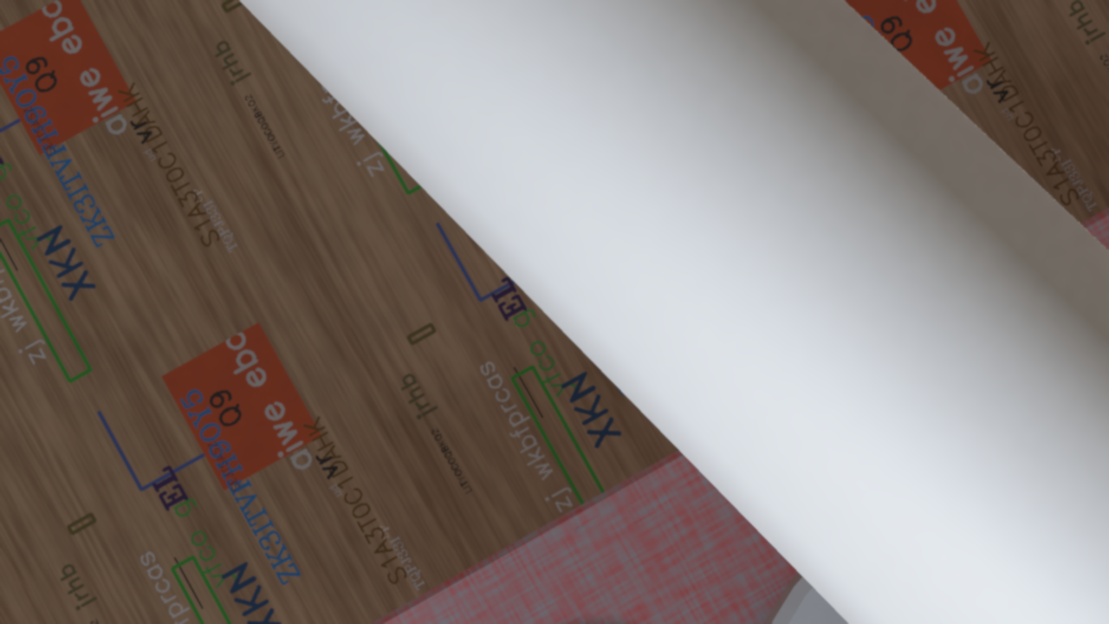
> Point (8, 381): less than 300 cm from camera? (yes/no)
Yes.
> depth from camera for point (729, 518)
Around 87.1 cm.
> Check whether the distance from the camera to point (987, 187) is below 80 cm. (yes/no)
Yes.
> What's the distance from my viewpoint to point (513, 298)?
Around 172.5 cm.
